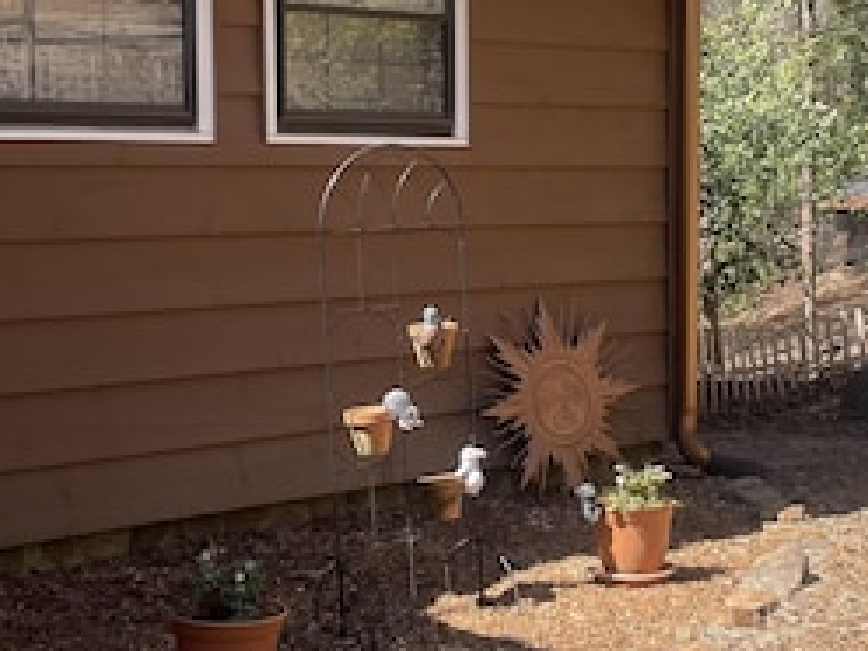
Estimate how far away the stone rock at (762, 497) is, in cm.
648.4
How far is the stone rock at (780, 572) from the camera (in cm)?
512.9
